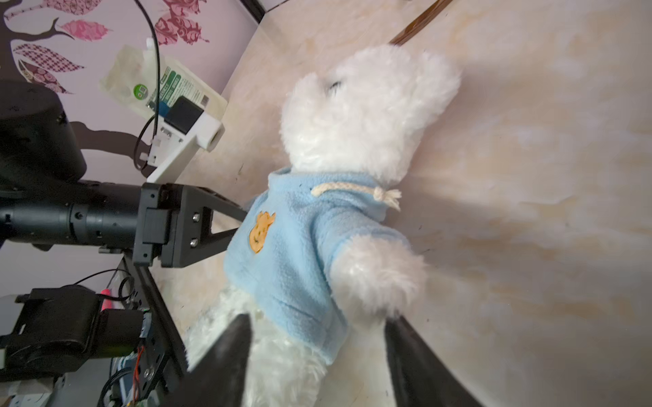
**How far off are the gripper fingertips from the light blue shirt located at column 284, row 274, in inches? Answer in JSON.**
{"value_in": 1.7}

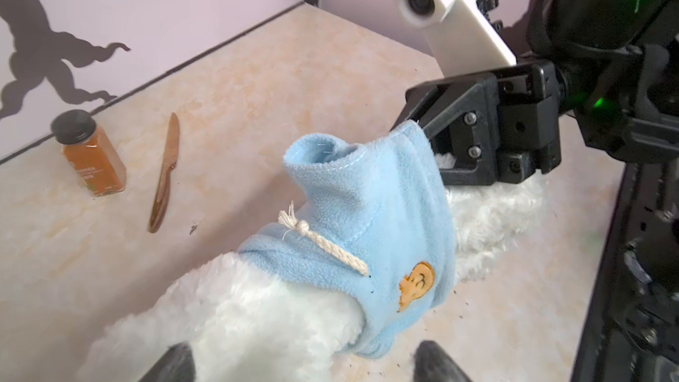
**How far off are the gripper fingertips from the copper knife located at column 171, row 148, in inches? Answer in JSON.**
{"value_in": 17.6}

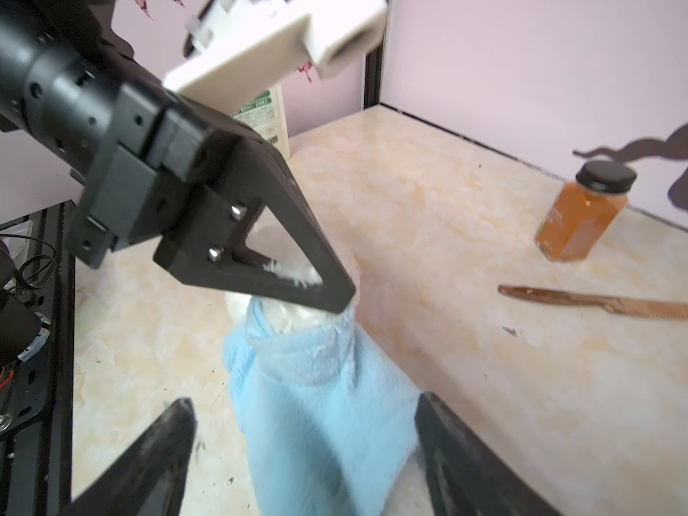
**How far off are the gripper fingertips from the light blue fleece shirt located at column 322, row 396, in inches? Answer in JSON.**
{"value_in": 1.9}

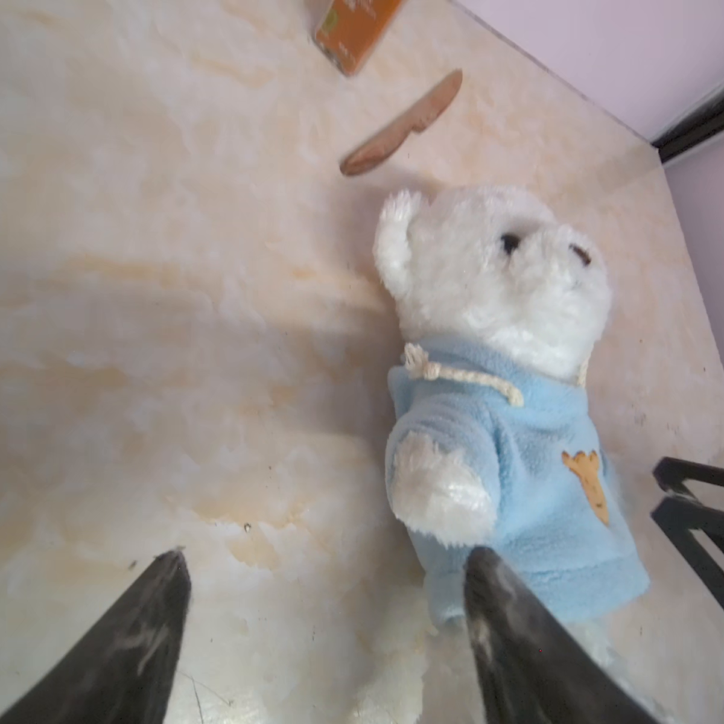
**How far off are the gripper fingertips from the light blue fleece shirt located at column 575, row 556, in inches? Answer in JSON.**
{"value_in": 4.8}

